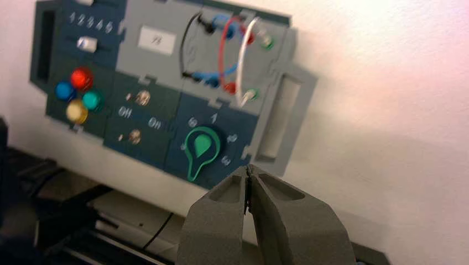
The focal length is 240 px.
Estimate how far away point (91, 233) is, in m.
0.451
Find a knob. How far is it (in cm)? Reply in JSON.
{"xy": [77, 111], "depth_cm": 32.3}
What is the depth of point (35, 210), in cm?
36.3
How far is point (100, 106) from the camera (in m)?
0.318
